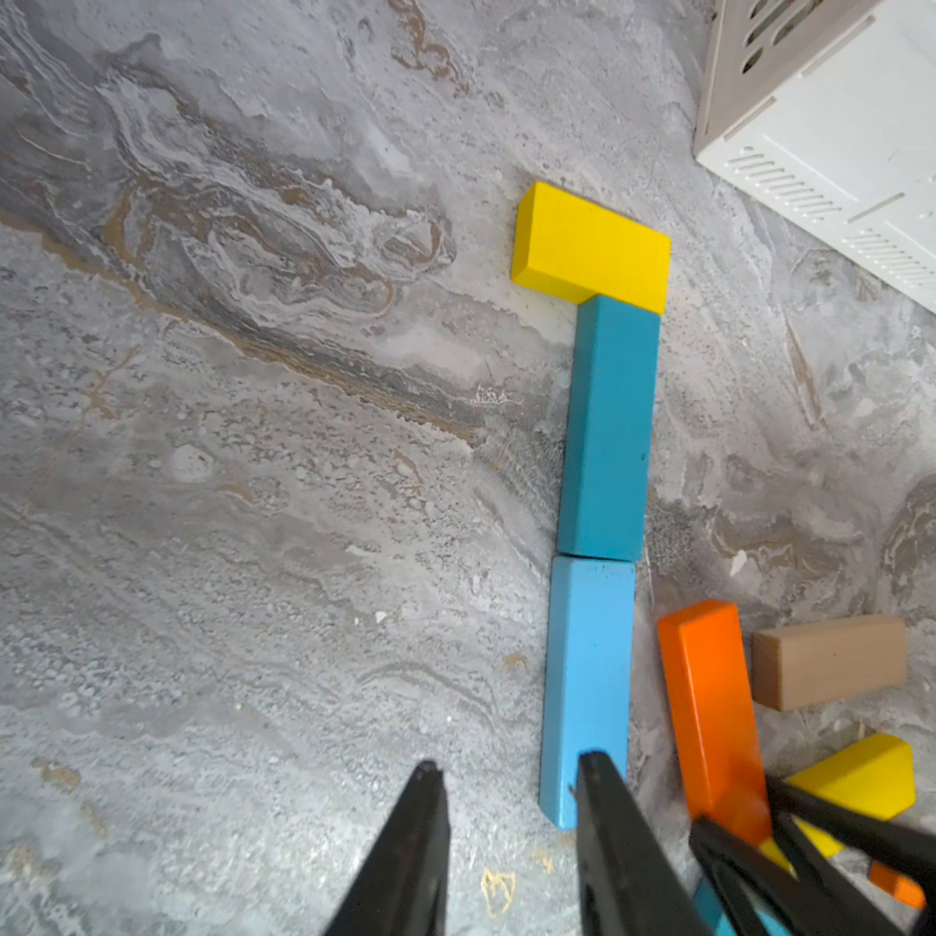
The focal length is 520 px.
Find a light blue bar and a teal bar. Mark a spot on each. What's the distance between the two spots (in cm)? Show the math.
Light blue bar: at (586, 672), depth ≈ 18.4 cm
Teal bar: at (613, 430), depth ≈ 19.0 cm
Gap in the image plane ≈ 8.1 cm
Depth gap = 19.0 - 18.4 = 0.6 cm
Straight-line distance = √(gap in the image plane² + depth gap²) = √(8.1² + 0.6²) = 8.1 cm
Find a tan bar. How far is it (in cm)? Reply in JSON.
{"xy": [827, 661], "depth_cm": 23.4}
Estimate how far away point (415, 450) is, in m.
0.176
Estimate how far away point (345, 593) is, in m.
0.166
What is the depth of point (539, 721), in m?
0.192
